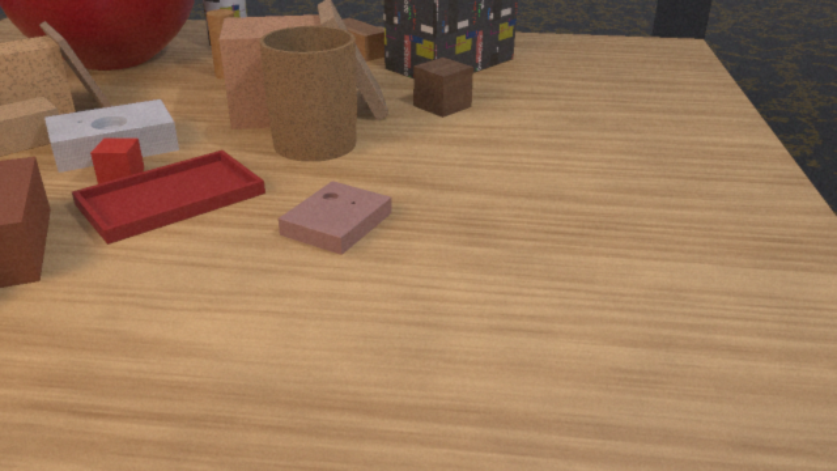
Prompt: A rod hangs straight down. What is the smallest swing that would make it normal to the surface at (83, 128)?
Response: 0 deg

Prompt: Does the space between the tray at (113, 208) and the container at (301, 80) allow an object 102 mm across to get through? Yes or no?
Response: no

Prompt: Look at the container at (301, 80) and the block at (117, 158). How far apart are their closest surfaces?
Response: 116 mm

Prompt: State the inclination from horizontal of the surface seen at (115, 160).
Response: 89 deg

